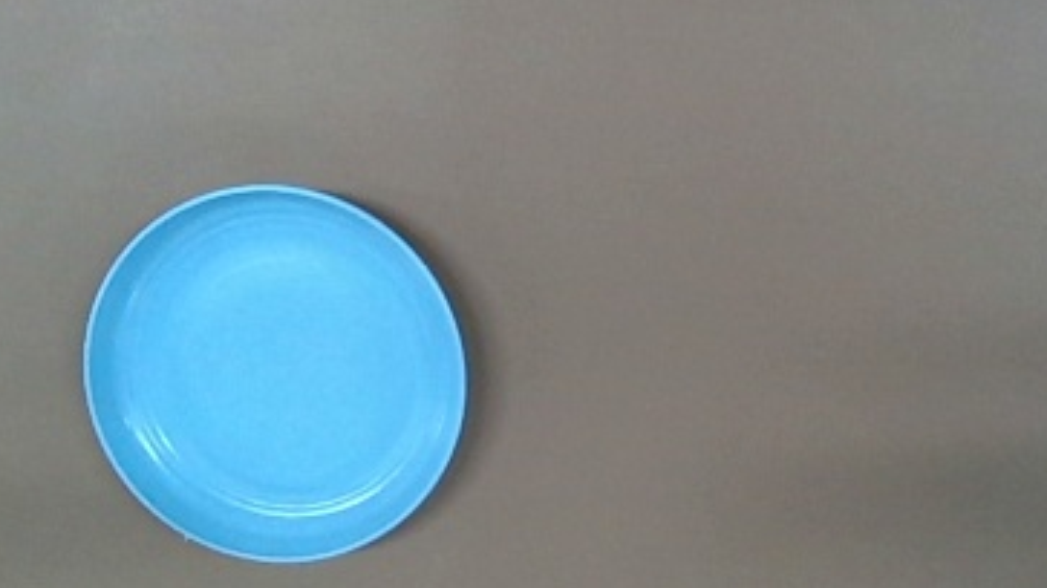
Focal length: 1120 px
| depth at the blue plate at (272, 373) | 58.9 centimeters |
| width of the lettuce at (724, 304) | lettuce not visible |
